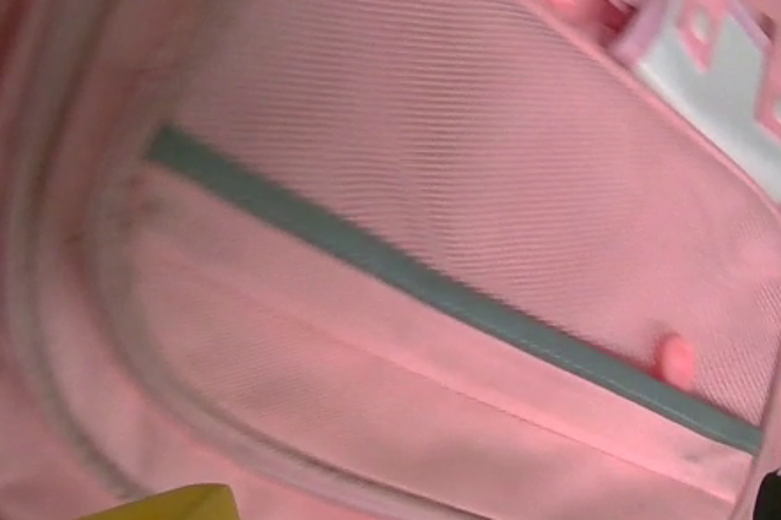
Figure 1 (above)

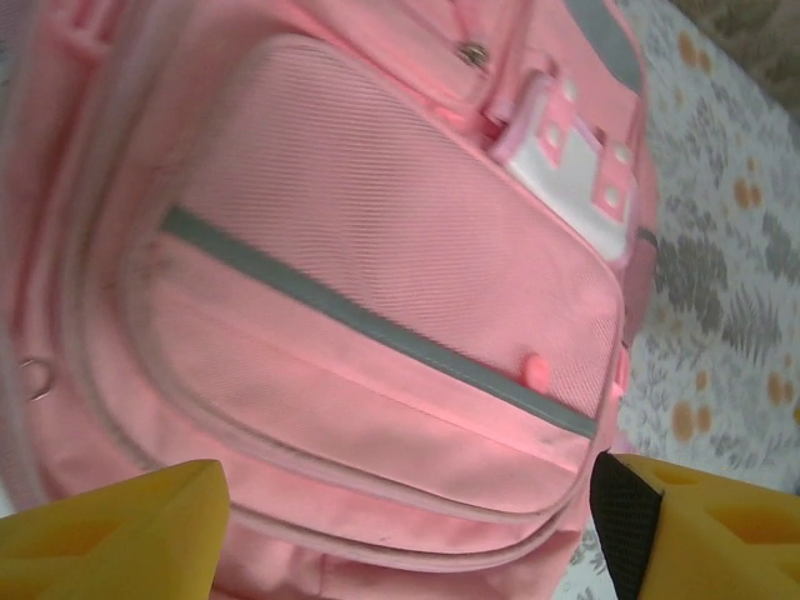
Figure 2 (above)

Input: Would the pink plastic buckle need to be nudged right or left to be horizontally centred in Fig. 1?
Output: left
